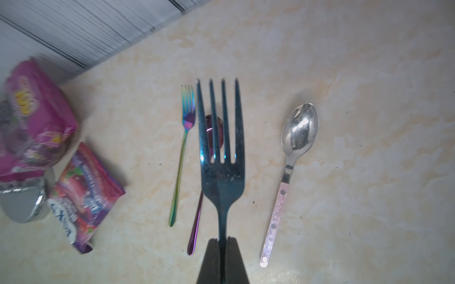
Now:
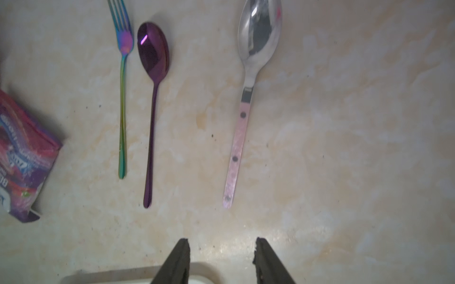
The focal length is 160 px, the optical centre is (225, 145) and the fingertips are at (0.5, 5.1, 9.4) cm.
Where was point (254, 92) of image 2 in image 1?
[293, 174]
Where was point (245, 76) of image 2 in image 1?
[286, 161]
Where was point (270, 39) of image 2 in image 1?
[309, 142]
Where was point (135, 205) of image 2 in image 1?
[179, 250]
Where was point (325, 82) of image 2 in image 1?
[352, 174]
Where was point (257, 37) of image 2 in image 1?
[299, 141]
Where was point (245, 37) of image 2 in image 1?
[289, 140]
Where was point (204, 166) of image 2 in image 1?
[245, 226]
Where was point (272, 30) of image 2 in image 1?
[311, 138]
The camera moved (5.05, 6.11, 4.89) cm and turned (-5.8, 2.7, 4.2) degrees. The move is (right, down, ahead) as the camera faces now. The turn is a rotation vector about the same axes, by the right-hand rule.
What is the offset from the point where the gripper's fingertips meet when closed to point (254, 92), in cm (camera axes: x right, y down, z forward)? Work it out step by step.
Same point in image 1: (293, 174)
Lens distortion: small, but non-square pixels can throw off triangulation
Depth ~ 17.5 cm
Right of the camera ~ 3.3 cm
Down from the camera ~ -5.5 cm
From the fingertips = (right, down, depth) - fingertips = (3.3, -5.5, 17.5) - (0.5, 5.1, 9.4) = (2.8, -10.6, 8.1) cm
Between the fingers? no
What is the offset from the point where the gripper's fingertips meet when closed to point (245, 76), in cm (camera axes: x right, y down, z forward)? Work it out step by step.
Same point in image 1: (286, 161)
Lens distortion: small, but non-square pixels can throw off triangulation
Depth ~ 17.4 cm
Right of the camera ~ 2.3 cm
Down from the camera ~ -7.1 cm
From the fingertips = (right, down, depth) - fingertips = (2.3, -7.1, 17.4) - (0.5, 5.1, 9.4) = (1.8, -12.2, 8.0) cm
Between the fingers? no
